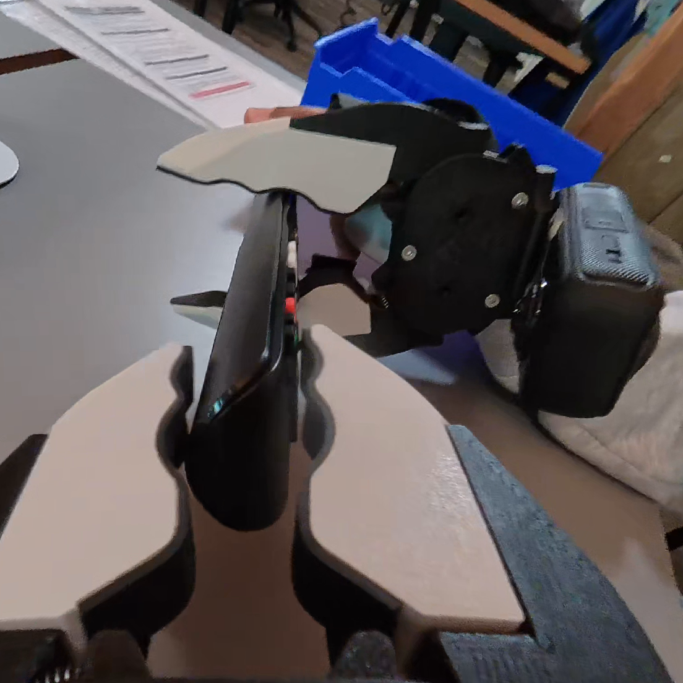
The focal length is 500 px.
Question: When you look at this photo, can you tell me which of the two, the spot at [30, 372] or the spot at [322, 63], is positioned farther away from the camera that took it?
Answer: The spot at [322, 63].

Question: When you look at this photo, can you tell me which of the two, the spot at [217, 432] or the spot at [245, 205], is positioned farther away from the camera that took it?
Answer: The spot at [245, 205].

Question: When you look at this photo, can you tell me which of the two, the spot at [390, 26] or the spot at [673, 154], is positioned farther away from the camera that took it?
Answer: The spot at [673, 154].

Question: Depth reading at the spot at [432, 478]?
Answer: About 8.6 cm.

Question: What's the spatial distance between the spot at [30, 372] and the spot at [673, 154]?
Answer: About 467.7 cm.

